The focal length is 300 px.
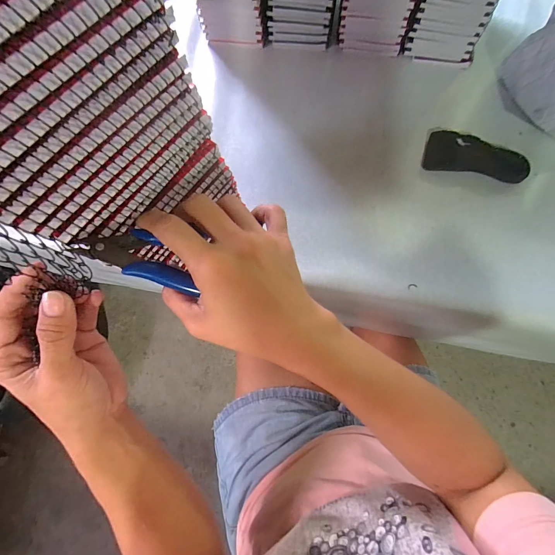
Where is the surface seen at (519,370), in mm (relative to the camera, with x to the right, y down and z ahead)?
(847, 326, 1053)

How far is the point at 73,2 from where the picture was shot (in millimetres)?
113

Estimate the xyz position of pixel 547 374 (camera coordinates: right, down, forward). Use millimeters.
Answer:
(935, 335, 1040)

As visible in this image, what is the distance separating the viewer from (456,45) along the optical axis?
16.00 inches

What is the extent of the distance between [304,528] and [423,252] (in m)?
0.303

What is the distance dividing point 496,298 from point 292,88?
381mm

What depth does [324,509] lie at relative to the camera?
0.287m

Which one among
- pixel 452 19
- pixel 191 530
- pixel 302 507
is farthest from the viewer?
pixel 452 19

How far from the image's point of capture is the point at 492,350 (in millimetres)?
482

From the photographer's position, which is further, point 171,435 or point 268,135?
point 171,435

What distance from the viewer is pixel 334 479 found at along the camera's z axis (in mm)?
336

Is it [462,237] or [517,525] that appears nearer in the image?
[517,525]

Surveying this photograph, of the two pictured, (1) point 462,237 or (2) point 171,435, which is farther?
(2) point 171,435

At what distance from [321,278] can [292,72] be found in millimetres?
316

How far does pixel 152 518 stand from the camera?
25.0 cm

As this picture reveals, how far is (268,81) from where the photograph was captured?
433 millimetres

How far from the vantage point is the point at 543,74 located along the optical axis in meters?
0.335

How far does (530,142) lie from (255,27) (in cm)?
40.3

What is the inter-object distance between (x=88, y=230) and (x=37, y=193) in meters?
0.045

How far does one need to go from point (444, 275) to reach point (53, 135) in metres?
0.365

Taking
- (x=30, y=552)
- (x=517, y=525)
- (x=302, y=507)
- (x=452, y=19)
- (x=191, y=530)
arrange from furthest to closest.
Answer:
1. (x=30, y=552)
2. (x=452, y=19)
3. (x=302, y=507)
4. (x=191, y=530)
5. (x=517, y=525)

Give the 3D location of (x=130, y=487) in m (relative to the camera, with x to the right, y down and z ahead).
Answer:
(-0.118, 0.168, 0.241)

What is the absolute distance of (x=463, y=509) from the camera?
219mm
